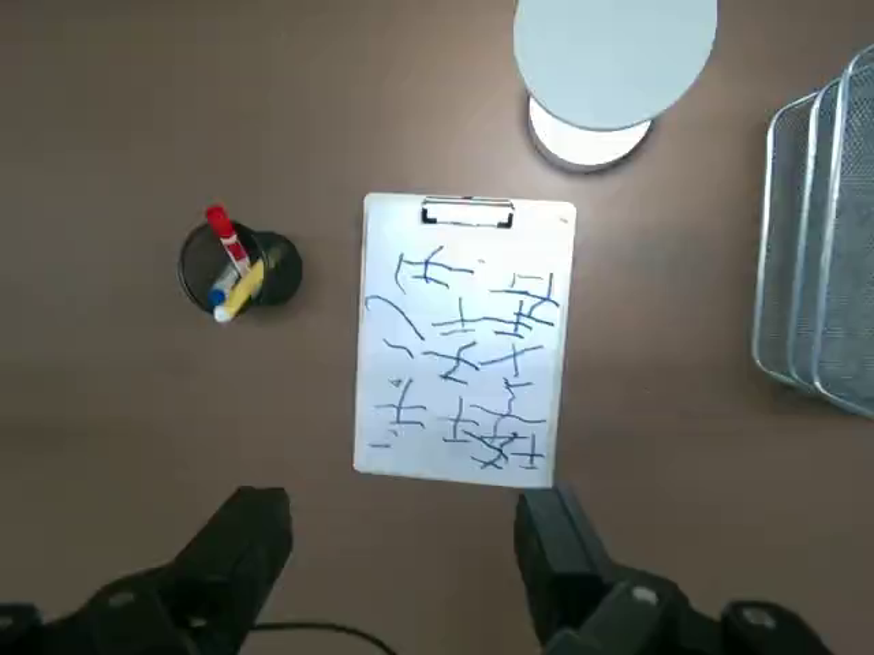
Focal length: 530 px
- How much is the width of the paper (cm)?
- 21.9 cm
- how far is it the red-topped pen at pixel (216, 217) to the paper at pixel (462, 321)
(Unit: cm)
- 25.9 cm
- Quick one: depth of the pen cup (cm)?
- 50.9 cm
